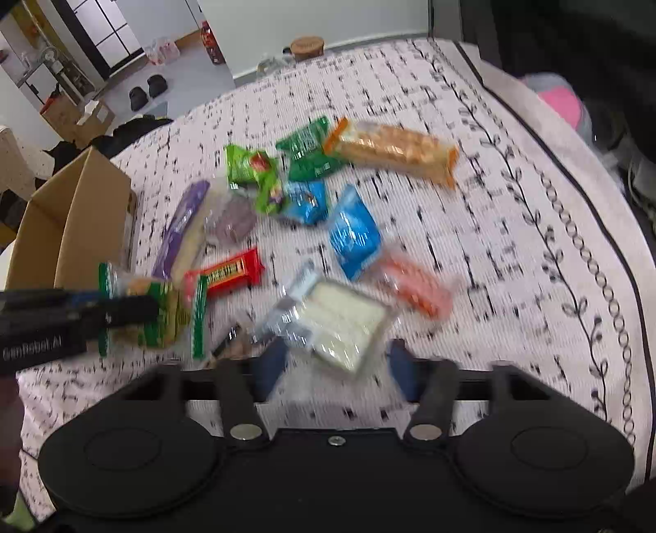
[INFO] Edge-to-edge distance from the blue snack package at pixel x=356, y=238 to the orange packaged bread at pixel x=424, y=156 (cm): 2.9
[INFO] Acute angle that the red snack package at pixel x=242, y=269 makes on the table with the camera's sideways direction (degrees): 18
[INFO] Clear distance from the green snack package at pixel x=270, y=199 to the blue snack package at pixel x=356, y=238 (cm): 4.2
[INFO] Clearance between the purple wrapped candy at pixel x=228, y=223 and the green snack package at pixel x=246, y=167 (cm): 1.3
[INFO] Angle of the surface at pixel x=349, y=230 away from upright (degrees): 86
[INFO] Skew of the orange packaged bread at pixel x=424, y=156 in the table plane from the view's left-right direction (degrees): 20
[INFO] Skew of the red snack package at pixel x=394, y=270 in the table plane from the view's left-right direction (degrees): 45
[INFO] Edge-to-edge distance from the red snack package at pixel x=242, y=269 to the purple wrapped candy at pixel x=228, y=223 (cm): 1.3
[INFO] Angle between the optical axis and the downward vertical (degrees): 28
